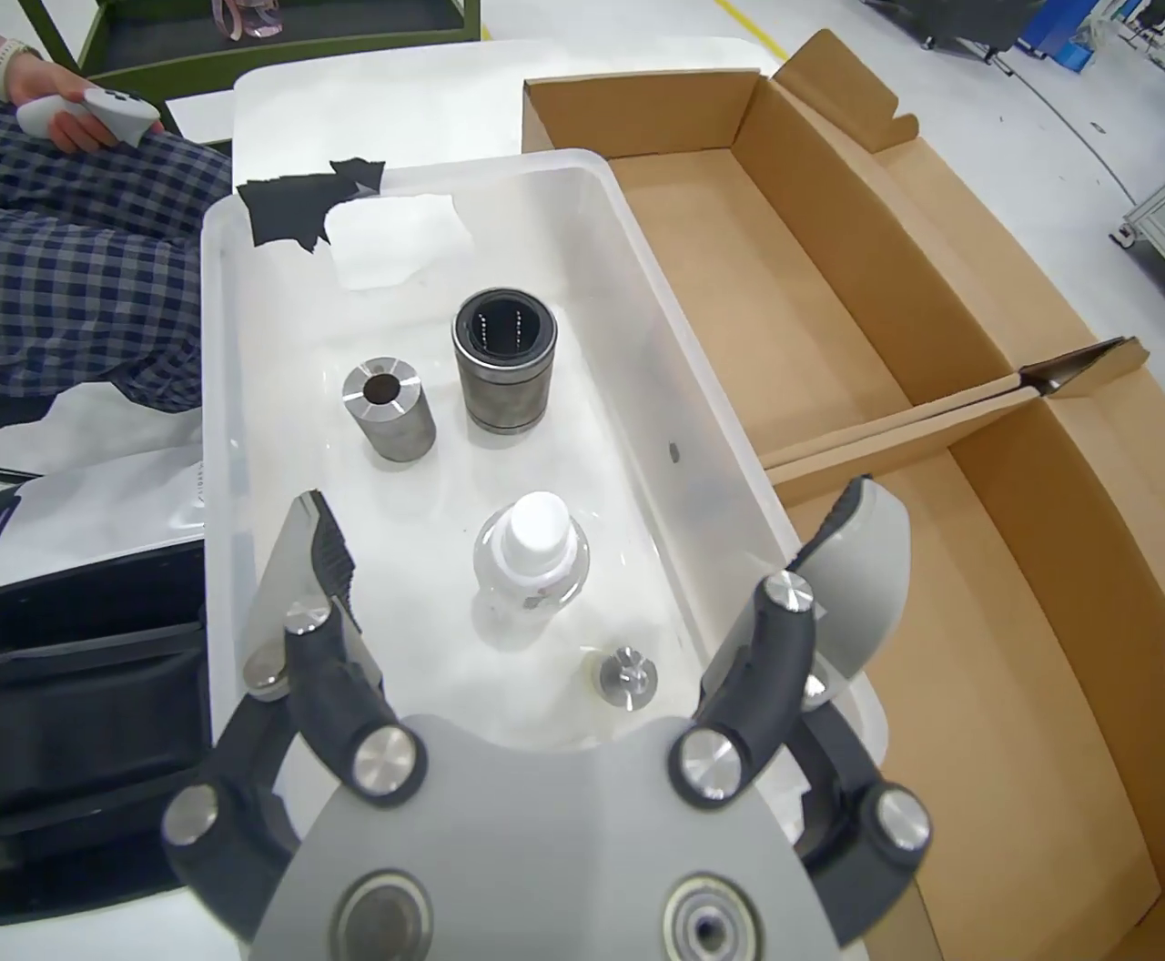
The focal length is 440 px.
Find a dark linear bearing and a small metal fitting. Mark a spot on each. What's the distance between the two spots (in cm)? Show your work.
Dark linear bearing: pixel (501, 359), depth ≈ 20.5 cm
Small metal fitting: pixel (624, 672), depth ≈ 21.9 cm
Offset across the image ≈ 16.7 cm
Depth offset = 21.9 - 20.5 = 1.4 cm
Total distance = √(offset across the image² + depth offset²) = √(16.7² + 1.4²) = 16.8 cm
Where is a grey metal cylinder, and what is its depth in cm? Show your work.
Pixel: (387, 409)
Edge pixels: (362, 362), (425, 454)
Size in pixels = √((425 - 362)² + (454 - 362)²) = 112 px
True size ≈ 5.8 cm
Depth = focal length · true size / size in pixels = 440 · 5.8 / 112 = 22.8 cm
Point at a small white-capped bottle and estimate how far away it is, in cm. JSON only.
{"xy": [532, 558], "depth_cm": 11.3}
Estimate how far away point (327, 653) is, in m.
0.075
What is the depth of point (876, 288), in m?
0.306
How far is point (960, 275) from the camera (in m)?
0.281
